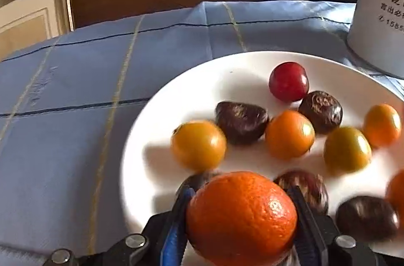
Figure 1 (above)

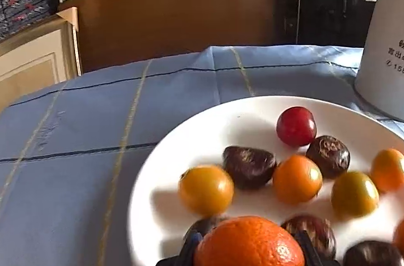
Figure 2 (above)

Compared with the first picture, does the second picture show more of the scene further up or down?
up

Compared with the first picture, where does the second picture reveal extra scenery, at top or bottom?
top

